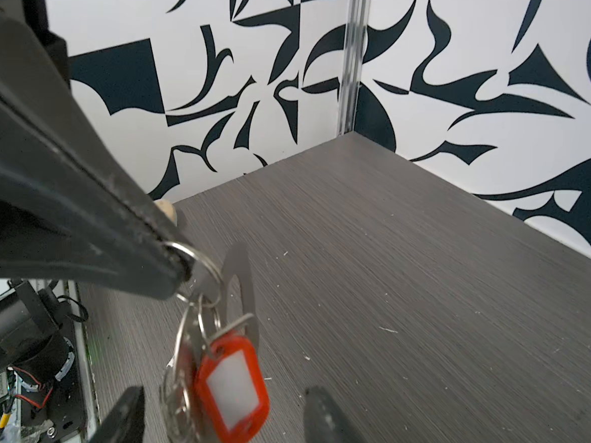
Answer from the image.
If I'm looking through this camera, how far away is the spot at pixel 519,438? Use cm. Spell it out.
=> forty-one centimetres
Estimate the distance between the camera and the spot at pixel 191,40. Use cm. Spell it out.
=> sixty-one centimetres
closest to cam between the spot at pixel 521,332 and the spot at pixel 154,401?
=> the spot at pixel 154,401
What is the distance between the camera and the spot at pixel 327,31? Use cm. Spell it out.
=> seventy-nine centimetres
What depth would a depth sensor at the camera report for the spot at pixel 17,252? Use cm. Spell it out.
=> nine centimetres
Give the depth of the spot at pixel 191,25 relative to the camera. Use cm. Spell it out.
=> sixty centimetres
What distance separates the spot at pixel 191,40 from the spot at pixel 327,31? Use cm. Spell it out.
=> thirty-three centimetres
